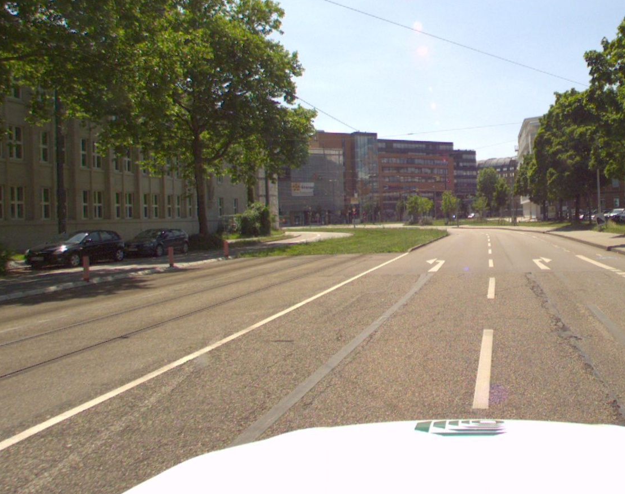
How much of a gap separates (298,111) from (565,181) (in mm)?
22172

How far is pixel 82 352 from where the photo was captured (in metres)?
7.44

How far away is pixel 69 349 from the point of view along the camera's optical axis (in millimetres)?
7710

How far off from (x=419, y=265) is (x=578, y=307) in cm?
867

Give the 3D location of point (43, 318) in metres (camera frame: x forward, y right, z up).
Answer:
(10.51, -4.16, -1.11)

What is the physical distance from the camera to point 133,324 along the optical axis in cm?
931

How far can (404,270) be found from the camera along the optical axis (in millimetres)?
14984

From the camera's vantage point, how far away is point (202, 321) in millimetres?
8930

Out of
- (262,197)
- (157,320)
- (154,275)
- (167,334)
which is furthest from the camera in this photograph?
(262,197)

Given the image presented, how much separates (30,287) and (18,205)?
2329cm

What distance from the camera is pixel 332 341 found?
687 centimetres

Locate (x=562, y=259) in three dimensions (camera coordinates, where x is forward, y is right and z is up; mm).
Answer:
(17104, 8404, -472)

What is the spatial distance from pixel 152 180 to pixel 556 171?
33715 mm

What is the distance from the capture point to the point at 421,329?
7.11m

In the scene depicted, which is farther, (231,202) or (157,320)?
(231,202)

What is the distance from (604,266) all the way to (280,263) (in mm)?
10902

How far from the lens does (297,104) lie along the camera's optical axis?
132ft

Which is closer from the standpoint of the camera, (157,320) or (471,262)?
(157,320)

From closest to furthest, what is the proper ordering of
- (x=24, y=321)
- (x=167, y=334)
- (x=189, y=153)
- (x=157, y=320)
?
(x=167, y=334) < (x=157, y=320) < (x=24, y=321) < (x=189, y=153)

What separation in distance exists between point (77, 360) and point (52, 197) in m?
35.4

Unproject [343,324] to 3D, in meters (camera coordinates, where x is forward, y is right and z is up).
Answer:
(7.89, 0.51, -1.07)

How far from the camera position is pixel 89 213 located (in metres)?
42.7

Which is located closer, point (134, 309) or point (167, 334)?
point (167, 334)
